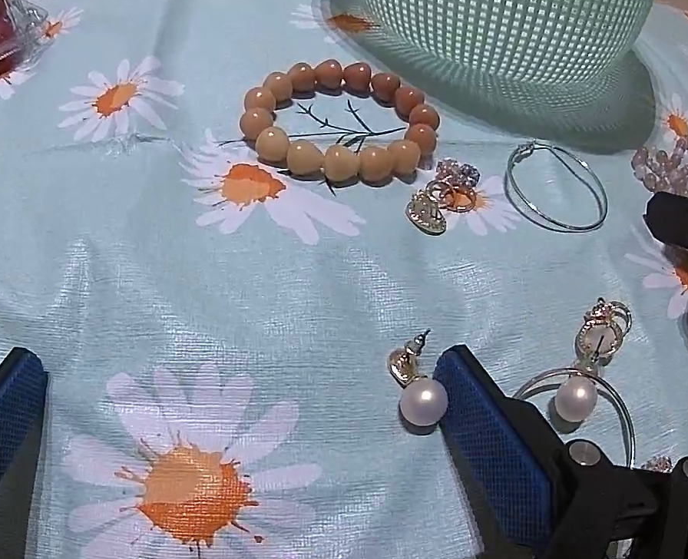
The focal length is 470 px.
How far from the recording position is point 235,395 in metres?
0.100

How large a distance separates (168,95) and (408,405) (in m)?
0.145

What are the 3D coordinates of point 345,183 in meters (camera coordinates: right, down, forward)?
(0.001, -0.031, 0.152)

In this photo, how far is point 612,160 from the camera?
0.182 m

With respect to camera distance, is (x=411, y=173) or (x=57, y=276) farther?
(x=411, y=173)

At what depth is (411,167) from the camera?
0.518 ft

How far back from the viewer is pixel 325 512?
90mm

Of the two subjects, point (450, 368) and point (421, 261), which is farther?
point (421, 261)

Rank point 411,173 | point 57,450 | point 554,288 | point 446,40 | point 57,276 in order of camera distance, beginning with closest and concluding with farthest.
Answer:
point 57,450, point 57,276, point 554,288, point 411,173, point 446,40

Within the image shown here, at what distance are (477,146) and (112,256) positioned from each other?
0.447 ft

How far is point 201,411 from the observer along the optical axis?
9.6cm

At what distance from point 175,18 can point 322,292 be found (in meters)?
0.176

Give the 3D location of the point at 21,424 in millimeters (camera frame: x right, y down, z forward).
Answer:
(-66, 34, 80)

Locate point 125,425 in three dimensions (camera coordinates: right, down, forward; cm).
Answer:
(-4.5, 3.3, 9.1)

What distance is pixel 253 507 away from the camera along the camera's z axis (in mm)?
87

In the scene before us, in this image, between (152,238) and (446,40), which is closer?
(152,238)

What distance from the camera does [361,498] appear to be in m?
0.092

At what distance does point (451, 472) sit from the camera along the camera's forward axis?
98 mm

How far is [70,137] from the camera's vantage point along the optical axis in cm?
14.9

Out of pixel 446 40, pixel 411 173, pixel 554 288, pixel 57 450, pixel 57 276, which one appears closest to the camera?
pixel 57 450

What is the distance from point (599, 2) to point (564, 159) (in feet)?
0.218

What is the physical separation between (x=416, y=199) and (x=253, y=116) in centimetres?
6.4

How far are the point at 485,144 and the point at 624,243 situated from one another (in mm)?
67
